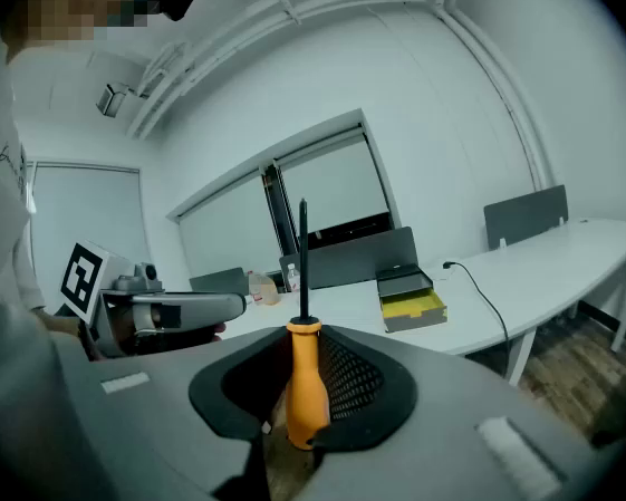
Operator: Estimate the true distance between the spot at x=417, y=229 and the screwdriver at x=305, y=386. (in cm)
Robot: Around 98.6 cm
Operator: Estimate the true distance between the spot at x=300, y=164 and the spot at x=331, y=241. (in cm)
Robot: Around 62.9 cm
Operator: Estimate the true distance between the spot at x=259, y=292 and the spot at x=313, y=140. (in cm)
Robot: Around 111.0 cm
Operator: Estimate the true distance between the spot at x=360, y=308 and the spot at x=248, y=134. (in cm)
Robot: Around 136.8 cm
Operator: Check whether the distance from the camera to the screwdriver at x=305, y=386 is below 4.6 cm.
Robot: No
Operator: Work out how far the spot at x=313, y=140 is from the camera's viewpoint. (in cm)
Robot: Around 107.7 cm
